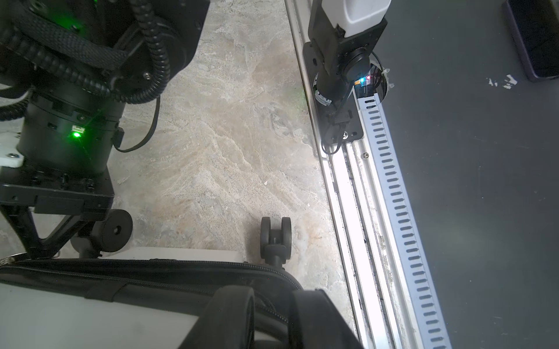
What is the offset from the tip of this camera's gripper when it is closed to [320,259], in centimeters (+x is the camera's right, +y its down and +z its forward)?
(7.6, 7.0, 22.1)

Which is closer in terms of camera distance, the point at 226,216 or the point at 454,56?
the point at 226,216

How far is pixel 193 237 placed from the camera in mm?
329

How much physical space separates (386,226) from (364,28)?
26.4 centimetres

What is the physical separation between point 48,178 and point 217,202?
8.30 inches

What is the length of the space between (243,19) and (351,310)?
1.798 ft

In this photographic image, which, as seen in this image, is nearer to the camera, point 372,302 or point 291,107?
point 372,302

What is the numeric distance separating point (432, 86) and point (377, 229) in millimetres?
275

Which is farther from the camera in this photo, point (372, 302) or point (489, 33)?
point (489, 33)

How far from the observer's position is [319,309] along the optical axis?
0.07 meters

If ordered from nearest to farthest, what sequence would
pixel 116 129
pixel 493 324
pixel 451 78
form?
pixel 116 129 < pixel 493 324 < pixel 451 78

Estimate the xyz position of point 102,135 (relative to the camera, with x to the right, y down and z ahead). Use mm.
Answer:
(-143, -35, 163)

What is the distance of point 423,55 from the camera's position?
0.38m

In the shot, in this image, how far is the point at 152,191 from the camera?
0.35 metres

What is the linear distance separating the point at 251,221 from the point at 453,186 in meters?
0.34

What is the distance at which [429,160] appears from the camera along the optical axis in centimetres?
33.8

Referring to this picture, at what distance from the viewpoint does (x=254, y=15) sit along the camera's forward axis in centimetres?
41.1

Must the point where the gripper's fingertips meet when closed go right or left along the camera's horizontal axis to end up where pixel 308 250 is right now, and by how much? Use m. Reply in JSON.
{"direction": "right", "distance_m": 0.057}

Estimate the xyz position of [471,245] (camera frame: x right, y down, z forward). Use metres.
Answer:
(0.316, 0.098, 0.311)

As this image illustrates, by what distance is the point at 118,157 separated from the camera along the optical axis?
0.36 meters

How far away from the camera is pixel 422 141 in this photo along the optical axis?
1.132 feet

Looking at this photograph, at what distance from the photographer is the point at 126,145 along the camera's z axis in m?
0.36

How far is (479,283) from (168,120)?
583 millimetres

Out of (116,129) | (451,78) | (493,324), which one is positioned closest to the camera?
(116,129)

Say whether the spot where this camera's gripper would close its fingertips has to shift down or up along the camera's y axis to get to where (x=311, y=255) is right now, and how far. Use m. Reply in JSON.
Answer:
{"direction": "down", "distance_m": 0.064}

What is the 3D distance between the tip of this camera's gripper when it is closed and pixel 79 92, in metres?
0.18

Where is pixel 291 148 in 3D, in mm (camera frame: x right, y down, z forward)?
(32, -53, 353)
